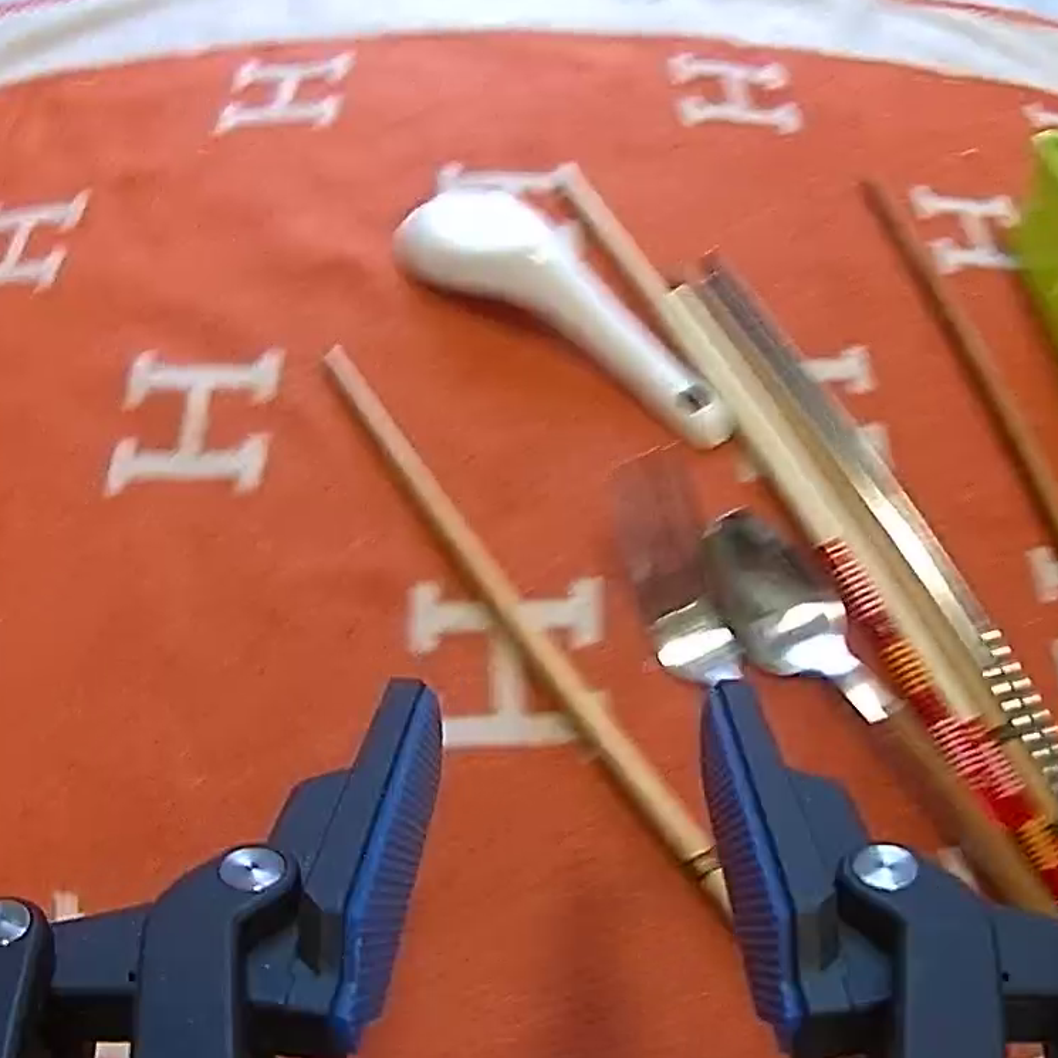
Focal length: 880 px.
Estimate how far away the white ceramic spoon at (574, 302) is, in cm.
26.4
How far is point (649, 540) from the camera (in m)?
0.223
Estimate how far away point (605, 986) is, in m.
0.168
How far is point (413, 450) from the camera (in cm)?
22.9
